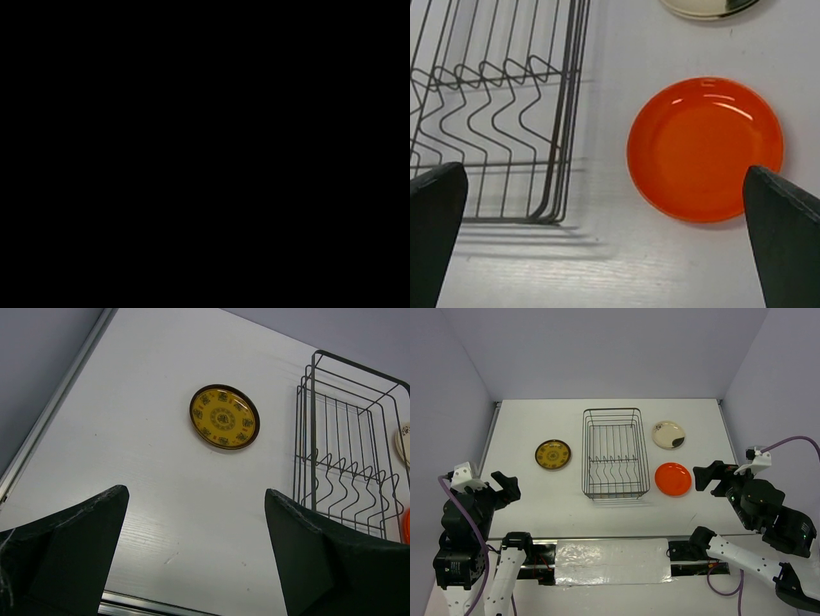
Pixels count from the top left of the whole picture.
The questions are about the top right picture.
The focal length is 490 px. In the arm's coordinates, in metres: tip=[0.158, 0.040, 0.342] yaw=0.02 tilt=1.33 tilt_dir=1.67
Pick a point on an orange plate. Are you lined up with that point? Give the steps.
Orange plate: pixel (705, 147)
Spot straight below the gripper: (728, 286)
Offset right in the image ≈ -0.011 m
Offset up in the image ≈ 0.132 m
Image right, in the arm's axes = (cos(yaw), sin(yaw)) = (cos(0.02), sin(0.02)) = (1.000, 0.020)
Image up, in the arm's axes = (-sin(yaw), cos(yaw)) = (-0.020, 1.000)
Move = offset right · image right + offset up · image up = -0.011 · (1.000, 0.020) + 0.132 · (-0.020, 1.000) = (-0.014, 0.132) m
New position = tip + move = (0.158, 0.040) + (-0.014, 0.132) = (0.144, 0.172) m
Length of the move = √((-0.014)² + 0.132²) = 0.133 m
Lined up (within 0.02 m)? 0.133 ≥ 0.02, so no
